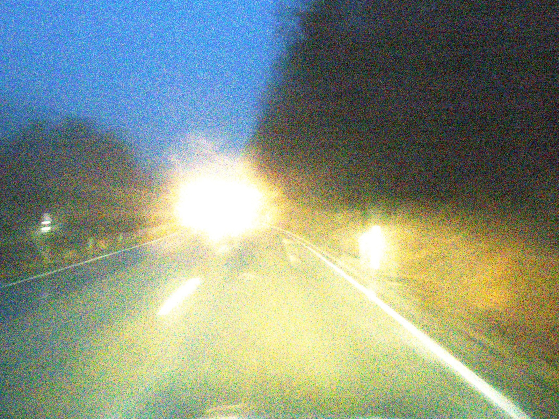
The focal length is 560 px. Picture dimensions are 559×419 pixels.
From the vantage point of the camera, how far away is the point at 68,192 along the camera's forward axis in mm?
15604

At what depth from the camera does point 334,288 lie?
36.0 ft

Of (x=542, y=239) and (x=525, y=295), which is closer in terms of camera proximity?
(x=525, y=295)

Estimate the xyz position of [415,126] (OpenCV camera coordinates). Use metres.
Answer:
(5.54, -3.23, 22.96)

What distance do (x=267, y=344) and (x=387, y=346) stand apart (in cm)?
139

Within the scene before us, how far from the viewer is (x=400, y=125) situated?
25.2 metres

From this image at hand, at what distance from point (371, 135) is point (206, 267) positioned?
58.4 ft

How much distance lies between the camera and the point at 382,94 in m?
24.4

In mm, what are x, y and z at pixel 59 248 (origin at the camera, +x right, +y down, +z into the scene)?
(-6067, 1011, 15573)

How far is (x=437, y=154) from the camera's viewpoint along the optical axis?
1941 centimetres

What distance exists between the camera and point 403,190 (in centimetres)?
2327

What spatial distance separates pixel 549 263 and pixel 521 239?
2.31m

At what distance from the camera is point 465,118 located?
55.3ft

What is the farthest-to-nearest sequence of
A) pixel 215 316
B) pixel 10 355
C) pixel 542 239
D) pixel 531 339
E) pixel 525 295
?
pixel 542 239
pixel 525 295
pixel 215 316
pixel 531 339
pixel 10 355

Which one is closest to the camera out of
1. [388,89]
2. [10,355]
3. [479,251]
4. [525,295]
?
[10,355]

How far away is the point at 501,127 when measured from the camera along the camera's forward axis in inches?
629

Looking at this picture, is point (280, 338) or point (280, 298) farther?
point (280, 298)

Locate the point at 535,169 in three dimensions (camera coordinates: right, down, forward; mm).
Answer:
(5749, -861, 12669)

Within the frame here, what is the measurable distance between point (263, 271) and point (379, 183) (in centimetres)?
1503

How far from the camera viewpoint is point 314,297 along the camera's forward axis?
967 cm

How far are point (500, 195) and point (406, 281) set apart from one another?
198 inches

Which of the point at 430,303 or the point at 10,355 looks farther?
the point at 430,303

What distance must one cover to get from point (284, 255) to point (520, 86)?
885cm
